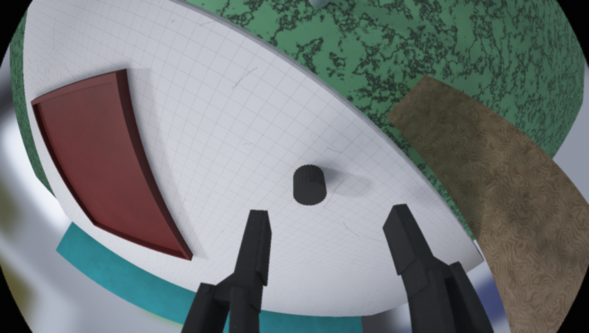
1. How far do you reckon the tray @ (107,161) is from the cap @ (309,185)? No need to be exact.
24 cm
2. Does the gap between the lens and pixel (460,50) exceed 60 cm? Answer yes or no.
yes
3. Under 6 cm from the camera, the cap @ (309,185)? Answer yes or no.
no
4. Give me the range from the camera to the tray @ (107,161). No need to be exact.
16 cm
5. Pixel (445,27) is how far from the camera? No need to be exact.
67 cm
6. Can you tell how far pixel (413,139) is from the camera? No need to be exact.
80 cm
